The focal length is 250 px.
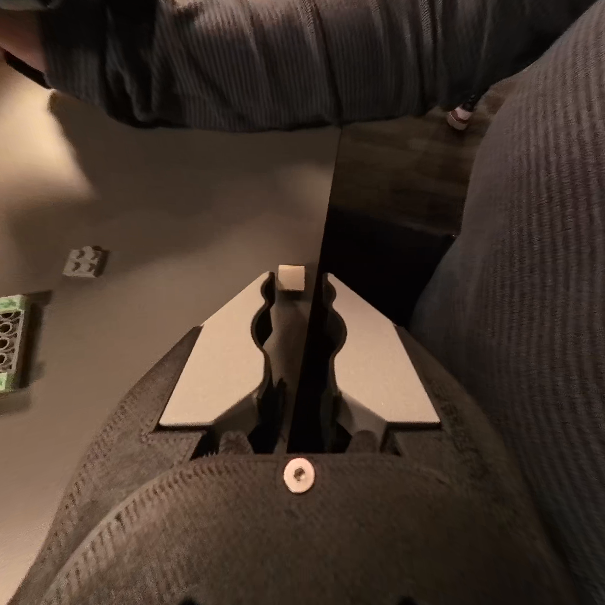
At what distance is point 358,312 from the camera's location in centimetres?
10.3

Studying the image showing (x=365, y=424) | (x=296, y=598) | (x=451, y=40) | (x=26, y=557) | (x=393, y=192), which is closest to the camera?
(x=296, y=598)

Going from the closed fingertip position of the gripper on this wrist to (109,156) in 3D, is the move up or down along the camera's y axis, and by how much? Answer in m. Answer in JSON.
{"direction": "up", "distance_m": 0.088}

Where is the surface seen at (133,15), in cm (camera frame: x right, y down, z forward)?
(-9.6, -16.3, 14.4)

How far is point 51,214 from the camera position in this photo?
160 mm

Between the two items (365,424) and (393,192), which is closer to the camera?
(365,424)

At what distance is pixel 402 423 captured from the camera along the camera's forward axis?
64mm

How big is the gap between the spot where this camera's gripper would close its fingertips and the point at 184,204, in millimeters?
97

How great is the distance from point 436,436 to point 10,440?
18.0 centimetres

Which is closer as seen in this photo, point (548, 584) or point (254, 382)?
point (548, 584)

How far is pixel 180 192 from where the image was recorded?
0.17 meters

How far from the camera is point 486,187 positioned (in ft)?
0.48

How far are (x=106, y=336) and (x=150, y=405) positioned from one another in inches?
3.84

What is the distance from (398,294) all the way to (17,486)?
0.31 m

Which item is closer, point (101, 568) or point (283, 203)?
point (101, 568)

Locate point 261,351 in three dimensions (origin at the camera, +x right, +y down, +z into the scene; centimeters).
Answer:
(-1.4, 1.6, 8.4)

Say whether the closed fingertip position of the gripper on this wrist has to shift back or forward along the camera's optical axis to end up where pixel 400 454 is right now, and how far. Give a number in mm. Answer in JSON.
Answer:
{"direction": "back", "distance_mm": 93}

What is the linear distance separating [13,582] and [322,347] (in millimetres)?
162

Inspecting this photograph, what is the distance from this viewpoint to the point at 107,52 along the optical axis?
147 mm

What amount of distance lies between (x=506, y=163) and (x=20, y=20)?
0.860 feet

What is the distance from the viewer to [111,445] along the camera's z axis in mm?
58

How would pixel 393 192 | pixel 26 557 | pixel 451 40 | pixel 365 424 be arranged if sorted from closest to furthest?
pixel 365 424, pixel 26 557, pixel 451 40, pixel 393 192

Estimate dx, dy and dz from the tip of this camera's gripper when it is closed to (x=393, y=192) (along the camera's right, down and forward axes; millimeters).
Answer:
(408, -479, 982)

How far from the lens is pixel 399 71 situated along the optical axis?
0.590 ft

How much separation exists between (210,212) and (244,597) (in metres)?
0.18

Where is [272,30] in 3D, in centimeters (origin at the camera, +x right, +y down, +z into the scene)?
(-1.9, -17.2, 16.1)

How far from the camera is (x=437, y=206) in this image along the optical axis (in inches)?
44.13
